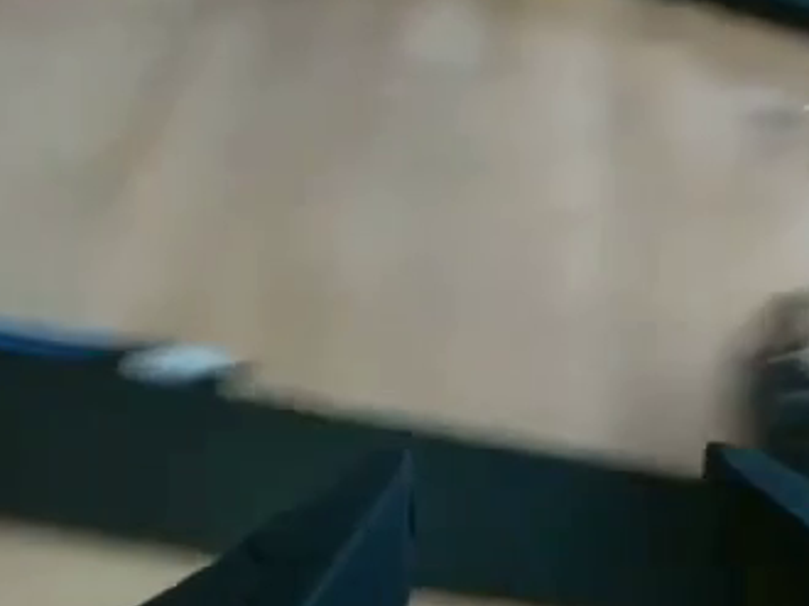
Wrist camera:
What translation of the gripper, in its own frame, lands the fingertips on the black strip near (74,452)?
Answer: 13.0 cm left; 5.4 cm down; 10.5 cm forward
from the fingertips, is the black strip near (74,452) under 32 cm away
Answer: yes
